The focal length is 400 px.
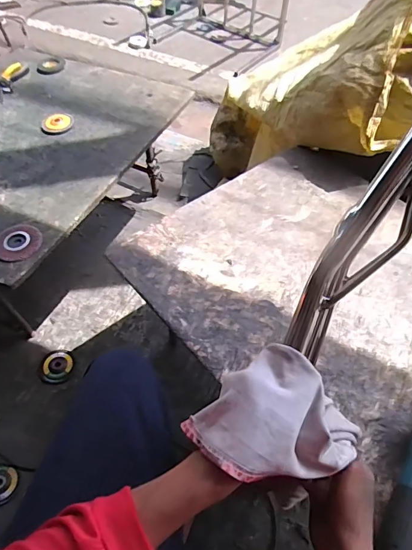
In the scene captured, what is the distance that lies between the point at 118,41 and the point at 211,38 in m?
0.557

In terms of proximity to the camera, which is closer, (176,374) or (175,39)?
(176,374)

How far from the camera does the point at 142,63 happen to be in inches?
92.47

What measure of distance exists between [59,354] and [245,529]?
636 millimetres

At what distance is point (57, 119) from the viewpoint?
1052mm

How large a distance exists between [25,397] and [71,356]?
0.151 metres

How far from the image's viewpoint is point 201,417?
36.9 centimetres

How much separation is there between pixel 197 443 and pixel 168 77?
2.229 metres

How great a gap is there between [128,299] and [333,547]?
92.9cm

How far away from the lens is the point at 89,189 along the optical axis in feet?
2.979

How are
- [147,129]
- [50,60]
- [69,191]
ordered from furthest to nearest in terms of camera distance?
[50,60], [147,129], [69,191]

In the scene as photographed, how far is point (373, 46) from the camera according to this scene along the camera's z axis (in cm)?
80.5

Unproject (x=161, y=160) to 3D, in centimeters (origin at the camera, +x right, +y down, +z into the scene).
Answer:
(-17.1, -44.1, 156.7)

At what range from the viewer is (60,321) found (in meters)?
1.159

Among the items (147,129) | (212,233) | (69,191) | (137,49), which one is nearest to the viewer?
(212,233)

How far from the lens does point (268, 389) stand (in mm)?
347

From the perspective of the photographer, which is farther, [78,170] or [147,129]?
[147,129]

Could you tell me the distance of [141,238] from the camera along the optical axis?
798 millimetres

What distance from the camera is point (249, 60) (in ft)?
7.362

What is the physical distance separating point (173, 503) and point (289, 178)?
2.517 ft

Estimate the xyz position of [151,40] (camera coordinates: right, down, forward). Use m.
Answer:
(-0.316, -1.361, 2.386)

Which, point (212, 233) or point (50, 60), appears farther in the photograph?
point (50, 60)

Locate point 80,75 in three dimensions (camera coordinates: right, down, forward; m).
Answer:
(-0.369, -0.582, 1.198)
